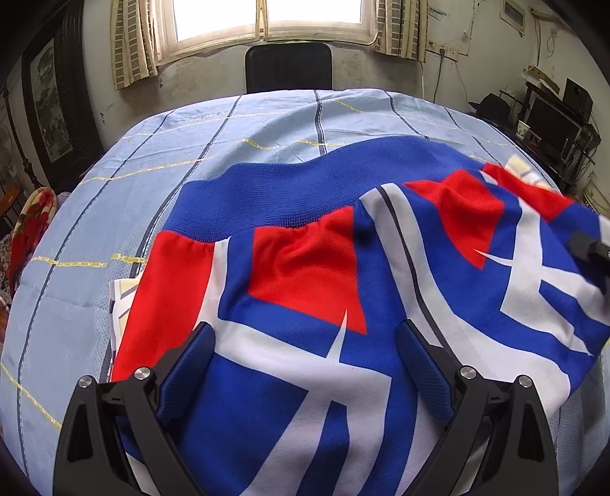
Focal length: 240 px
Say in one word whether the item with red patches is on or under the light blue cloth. On
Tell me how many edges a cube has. A cube has 12 edges.
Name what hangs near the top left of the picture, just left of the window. A checked curtain
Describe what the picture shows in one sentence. Two black gripper jaws are at a blue, red and white piece of fabric lying on a light blue checked cloth in a room with a window and a black chair.
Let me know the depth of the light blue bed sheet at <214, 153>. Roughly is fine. Approximately 26 centimetres
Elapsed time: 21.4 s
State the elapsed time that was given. The elapsed time is 21.4 s.
